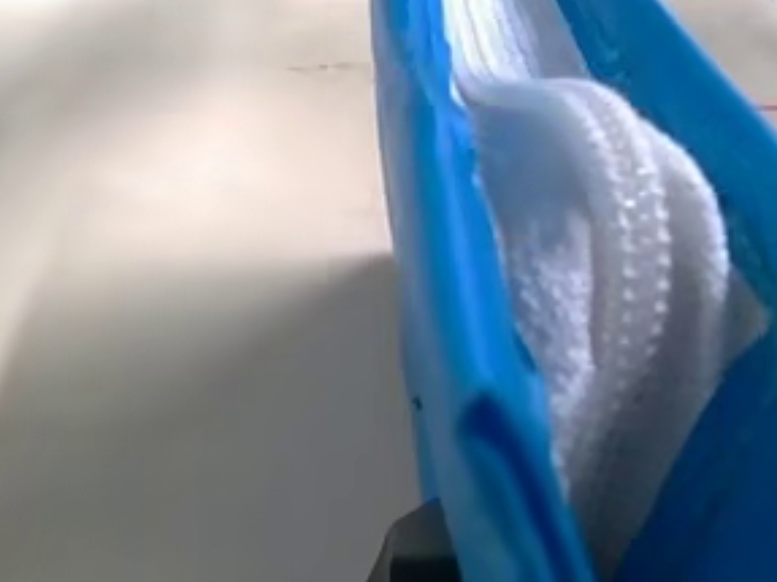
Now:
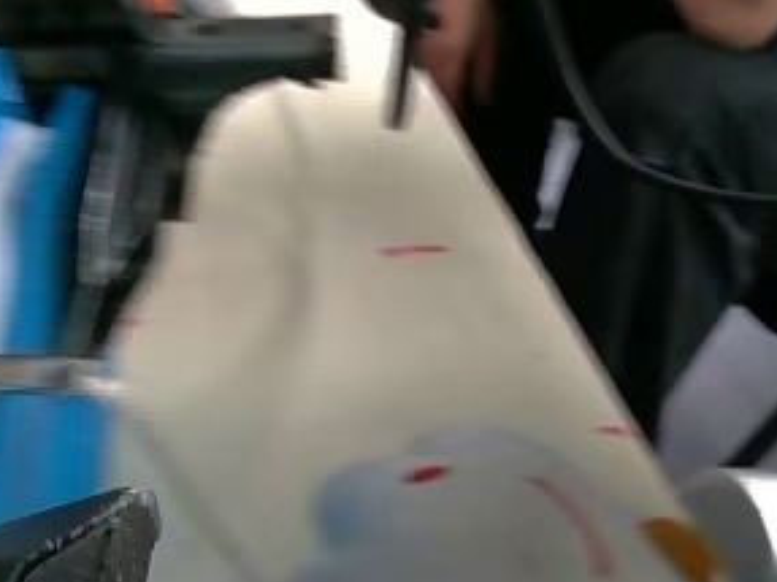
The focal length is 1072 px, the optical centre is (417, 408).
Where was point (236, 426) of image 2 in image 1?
hidden
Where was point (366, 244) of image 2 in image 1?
hidden
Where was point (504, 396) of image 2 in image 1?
out of view
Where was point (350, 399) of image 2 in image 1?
hidden
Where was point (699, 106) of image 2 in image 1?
out of view
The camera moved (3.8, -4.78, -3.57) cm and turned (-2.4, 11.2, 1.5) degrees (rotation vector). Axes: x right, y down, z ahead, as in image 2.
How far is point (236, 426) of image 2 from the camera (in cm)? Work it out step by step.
Match in image 1: hidden, so can't triangulate
Depth by eye ~ 26.4 cm
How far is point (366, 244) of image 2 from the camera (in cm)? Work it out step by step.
Match in image 1: hidden, so can't triangulate
Depth by eye ~ 34.0 cm
